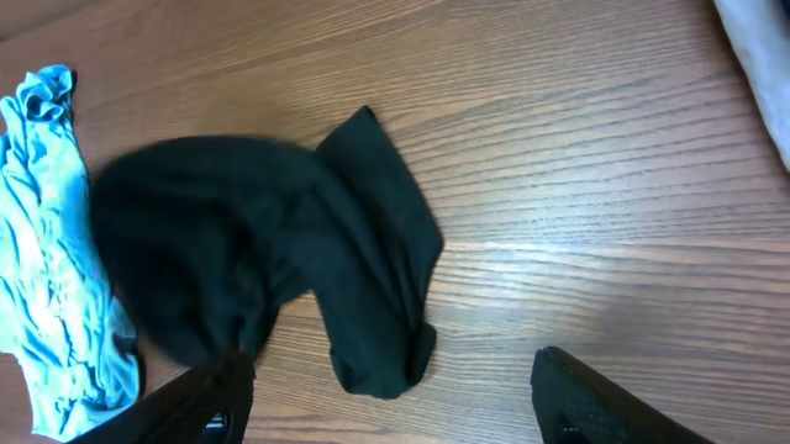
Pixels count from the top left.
How far from the tips of my gripper is the black fabric at pixel (240, 221) (centimeters)?
36.5 cm
